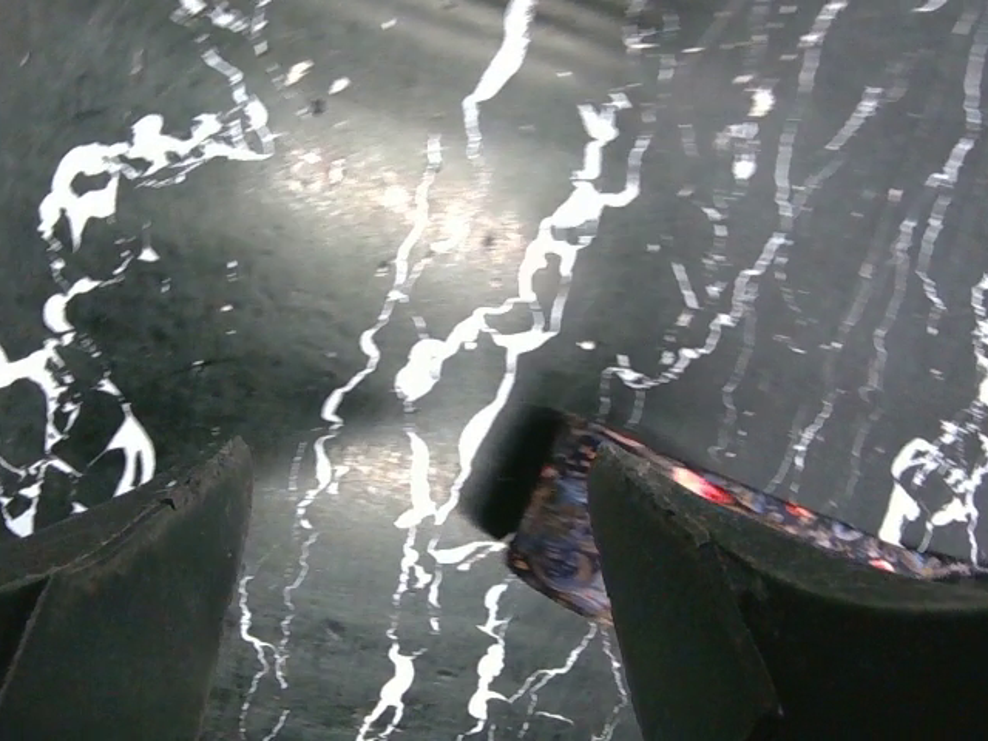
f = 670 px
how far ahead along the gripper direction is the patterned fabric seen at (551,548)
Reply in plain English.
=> The approach depth from the fingertips to the patterned fabric seen at (551,548) is about 0.4 in.
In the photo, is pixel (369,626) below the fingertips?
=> Yes.
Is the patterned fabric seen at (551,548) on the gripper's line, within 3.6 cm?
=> No.
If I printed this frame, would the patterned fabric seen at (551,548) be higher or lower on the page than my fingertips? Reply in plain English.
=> In the frame, the patterned fabric seen at (551,548) appears lower than the fingertips.
